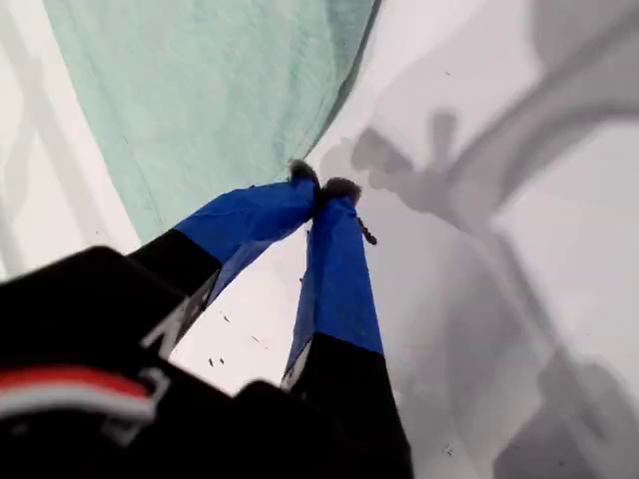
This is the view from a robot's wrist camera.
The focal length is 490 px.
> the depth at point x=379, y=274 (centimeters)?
19.3 centimeters
